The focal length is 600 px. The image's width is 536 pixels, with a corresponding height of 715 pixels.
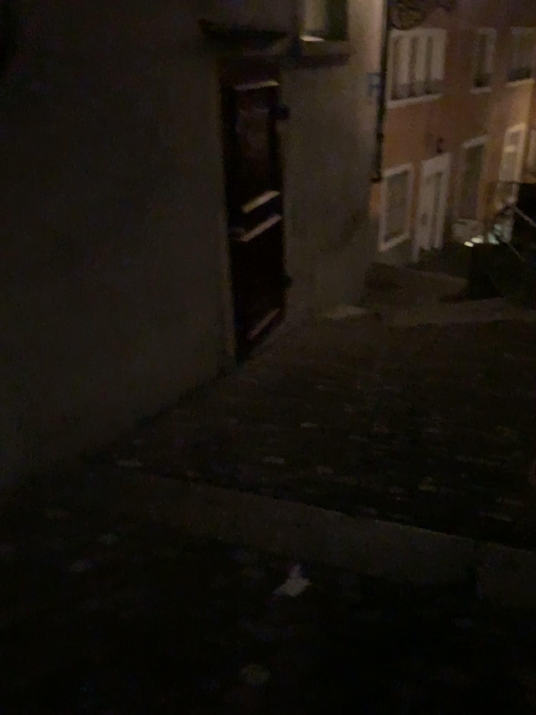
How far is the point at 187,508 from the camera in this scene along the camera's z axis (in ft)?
7.54

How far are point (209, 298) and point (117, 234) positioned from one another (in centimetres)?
110

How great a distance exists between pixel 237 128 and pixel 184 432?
6.37 ft

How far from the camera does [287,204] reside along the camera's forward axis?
4.84 meters

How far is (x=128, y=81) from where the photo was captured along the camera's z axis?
105 inches

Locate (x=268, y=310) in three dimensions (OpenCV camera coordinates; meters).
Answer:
(0.01, -0.31, 4.66)

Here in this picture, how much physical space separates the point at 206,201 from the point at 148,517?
198cm

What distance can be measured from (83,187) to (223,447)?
137cm

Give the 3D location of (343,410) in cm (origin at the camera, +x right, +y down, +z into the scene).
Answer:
(45, 36, 352)

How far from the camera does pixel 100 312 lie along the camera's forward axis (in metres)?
2.72

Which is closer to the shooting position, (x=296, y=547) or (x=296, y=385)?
(x=296, y=547)

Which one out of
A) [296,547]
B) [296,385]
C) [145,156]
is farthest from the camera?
[296,385]

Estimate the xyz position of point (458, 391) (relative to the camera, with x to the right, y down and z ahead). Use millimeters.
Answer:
(1245, 269, 3895)

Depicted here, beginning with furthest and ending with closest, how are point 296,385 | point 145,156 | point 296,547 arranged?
1. point 296,385
2. point 145,156
3. point 296,547

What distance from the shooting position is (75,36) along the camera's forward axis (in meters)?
2.31

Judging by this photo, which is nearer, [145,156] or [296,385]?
[145,156]

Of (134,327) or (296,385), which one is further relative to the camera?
(296,385)

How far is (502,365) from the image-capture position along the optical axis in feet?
14.4

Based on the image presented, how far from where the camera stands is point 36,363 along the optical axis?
2369mm

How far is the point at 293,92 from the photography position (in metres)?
4.52

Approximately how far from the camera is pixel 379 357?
4.66 m

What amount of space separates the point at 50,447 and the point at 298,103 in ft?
11.0

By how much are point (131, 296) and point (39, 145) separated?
899 millimetres
